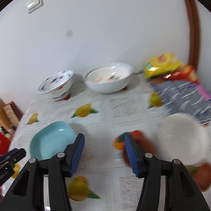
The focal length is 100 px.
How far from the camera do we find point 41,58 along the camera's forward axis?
1.313 ft

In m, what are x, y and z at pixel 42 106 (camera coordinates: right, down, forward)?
(-0.293, 0.002, 0.400)

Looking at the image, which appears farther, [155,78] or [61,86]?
[155,78]

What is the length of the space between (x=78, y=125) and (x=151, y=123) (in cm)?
21.3

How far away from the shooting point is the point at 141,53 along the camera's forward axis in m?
0.43

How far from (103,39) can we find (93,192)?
53.3cm

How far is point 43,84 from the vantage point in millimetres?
415

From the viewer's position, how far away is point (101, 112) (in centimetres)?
31.2

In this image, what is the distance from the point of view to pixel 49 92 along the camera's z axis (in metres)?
0.33

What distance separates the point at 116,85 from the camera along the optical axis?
328mm

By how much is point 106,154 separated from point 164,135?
5.28 inches

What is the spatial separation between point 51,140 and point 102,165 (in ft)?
0.53

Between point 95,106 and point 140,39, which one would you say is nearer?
point 95,106

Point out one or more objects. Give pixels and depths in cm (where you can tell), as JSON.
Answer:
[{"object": "plain white bowl", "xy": [184, 139], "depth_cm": 18.9}, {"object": "blue-and-white bowl", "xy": [56, 84], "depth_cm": 45.9}, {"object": "teal square plate", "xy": [52, 143], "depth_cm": 23.8}, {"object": "wide white bowl", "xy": [109, 79]}, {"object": "small brown bowl", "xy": [146, 144], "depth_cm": 18.7}]

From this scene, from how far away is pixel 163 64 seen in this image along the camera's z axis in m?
0.34

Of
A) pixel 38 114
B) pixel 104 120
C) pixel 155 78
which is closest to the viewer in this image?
pixel 104 120

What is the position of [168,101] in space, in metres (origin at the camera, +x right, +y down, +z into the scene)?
(0.195, -0.016, 0.267)

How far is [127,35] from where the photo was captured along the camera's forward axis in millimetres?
371
